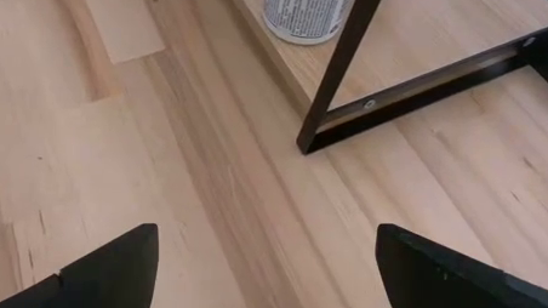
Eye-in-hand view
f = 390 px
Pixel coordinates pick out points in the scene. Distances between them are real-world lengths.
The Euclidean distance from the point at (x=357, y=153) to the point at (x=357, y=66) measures 5.7 cm.
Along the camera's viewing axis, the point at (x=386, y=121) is 28.2 cm out.
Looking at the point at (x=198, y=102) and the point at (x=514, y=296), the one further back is the point at (x=198, y=102).
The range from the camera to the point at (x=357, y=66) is 24.4 cm.
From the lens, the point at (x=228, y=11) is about 31.8 cm away.
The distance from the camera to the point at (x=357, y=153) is 26.7 cm.
